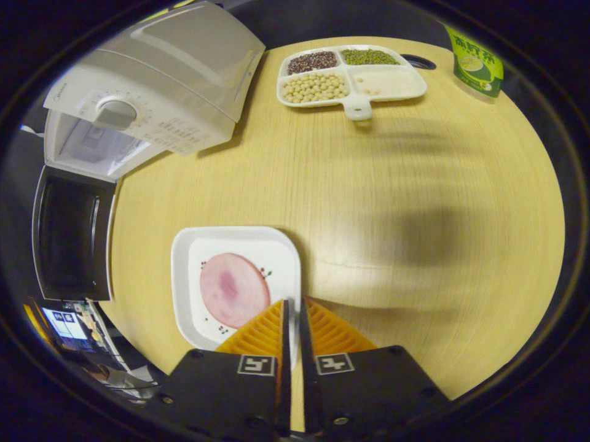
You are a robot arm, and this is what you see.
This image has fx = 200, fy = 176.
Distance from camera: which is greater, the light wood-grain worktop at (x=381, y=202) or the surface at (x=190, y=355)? light wood-grain worktop at (x=381, y=202)
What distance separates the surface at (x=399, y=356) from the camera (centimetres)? 5.6
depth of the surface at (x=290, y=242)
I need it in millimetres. 140
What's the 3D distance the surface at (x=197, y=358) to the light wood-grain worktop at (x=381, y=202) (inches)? 6.2
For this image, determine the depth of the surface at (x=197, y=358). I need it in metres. 0.057
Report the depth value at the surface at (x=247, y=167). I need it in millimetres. 188
